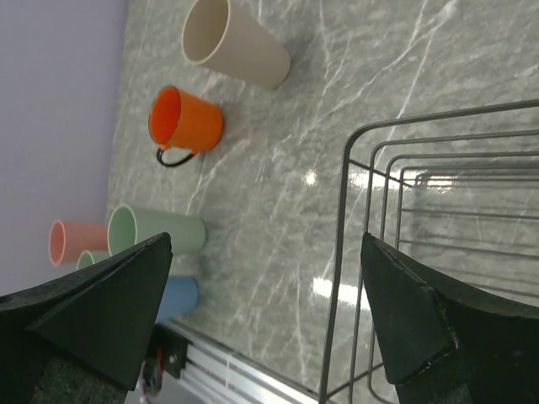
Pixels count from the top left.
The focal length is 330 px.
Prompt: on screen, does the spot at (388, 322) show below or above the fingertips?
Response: below

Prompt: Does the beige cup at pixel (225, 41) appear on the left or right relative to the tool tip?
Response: left

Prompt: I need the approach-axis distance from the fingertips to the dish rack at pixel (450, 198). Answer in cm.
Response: 12.5 centimeters

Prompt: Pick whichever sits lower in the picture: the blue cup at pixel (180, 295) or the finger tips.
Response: the blue cup at pixel (180, 295)

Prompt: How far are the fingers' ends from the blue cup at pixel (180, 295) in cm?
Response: 41.6 centimeters

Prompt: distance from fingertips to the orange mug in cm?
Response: 37.6 centimeters

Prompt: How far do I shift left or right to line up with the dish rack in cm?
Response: right by 17.2 centimeters

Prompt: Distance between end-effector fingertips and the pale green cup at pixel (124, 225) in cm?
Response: 42.2 centimeters

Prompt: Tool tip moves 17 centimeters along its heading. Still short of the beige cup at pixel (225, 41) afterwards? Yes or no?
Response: yes

